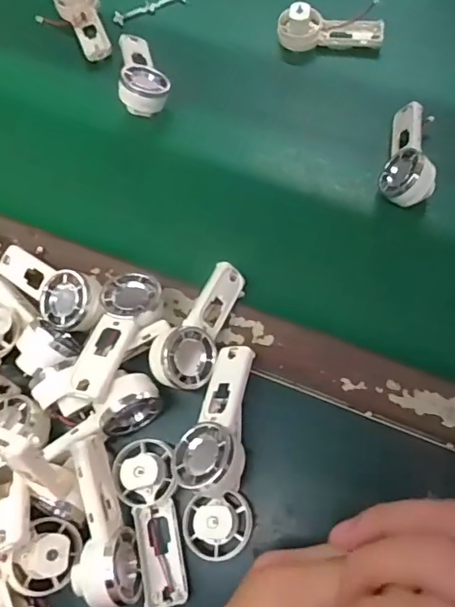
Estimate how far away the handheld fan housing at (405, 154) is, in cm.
39.2
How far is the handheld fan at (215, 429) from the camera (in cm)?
31.6
